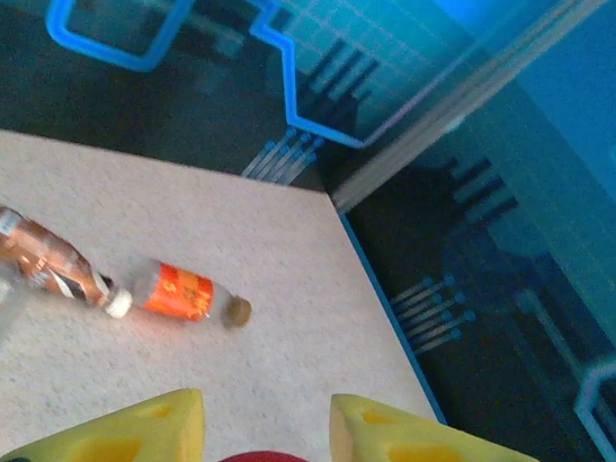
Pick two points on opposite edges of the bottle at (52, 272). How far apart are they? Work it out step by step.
Real size ≈ 5.2 cm
Endpoints: (44, 289), (68, 243)
Apparent size = √((68 − 44)² + (289 − 243)²) = 52 px
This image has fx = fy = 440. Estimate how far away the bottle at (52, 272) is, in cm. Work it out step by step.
Depth = focal length × real size / apparent size = 440 × 5.2 / 52 = 44.0 cm
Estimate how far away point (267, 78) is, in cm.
62.6
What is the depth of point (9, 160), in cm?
52.8
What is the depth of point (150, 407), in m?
0.08
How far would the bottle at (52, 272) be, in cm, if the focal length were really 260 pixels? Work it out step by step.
Depth = focal length × real size / apparent size = 260 × 5.2 / 52 = 26.0 cm
